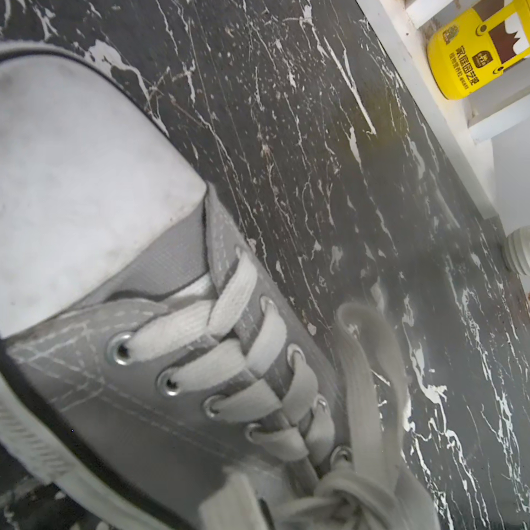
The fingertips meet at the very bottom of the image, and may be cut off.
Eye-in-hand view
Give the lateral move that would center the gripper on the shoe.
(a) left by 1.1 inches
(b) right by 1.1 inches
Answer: (a)
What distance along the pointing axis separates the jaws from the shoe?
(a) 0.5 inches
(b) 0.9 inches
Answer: (a)
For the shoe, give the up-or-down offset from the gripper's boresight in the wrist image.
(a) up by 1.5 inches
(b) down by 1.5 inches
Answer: (a)
